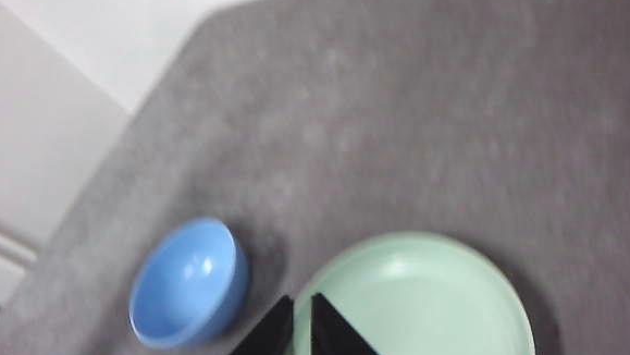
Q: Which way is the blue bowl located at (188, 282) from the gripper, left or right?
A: left
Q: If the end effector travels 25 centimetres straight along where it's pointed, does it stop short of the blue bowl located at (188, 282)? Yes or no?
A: Yes
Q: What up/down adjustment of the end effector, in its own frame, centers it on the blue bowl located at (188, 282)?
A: 21.8 centimetres down
